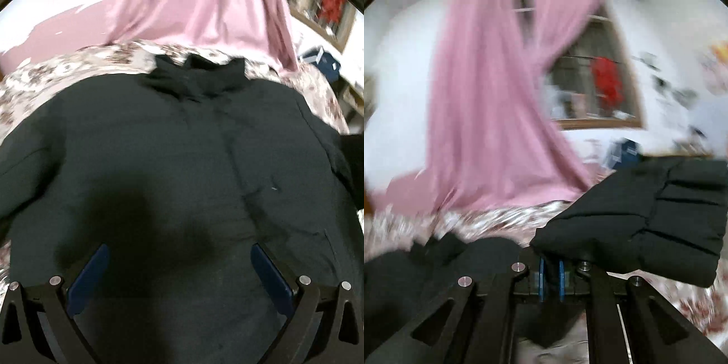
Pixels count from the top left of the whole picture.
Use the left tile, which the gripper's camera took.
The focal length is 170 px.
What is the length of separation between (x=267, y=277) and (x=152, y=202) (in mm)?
138

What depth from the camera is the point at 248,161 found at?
0.255 m

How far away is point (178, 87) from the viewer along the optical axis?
1.008ft

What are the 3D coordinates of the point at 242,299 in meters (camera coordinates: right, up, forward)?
(0.061, -0.115, 0.135)

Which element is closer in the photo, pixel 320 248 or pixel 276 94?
pixel 320 248

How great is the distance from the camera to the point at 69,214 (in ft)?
0.481

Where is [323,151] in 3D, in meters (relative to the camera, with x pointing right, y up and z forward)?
(0.256, 0.060, 0.233)

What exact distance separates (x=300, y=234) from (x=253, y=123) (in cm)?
20.9

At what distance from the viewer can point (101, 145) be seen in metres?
0.193

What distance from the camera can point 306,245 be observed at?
159 mm

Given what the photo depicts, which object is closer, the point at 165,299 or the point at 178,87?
the point at 165,299

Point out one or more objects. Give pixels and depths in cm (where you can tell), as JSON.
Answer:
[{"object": "large black jacket", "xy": [171, 156], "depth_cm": 22.4}, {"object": "blue bag", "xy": [326, 63]}, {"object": "floral bedspread", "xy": [43, 72]}]

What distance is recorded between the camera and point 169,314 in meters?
0.116

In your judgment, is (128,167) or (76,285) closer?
(76,285)

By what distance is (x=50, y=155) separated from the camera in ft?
0.519

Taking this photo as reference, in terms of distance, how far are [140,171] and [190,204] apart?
0.069m

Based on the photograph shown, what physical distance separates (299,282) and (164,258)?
124 millimetres

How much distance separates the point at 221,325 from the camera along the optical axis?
4.52 inches
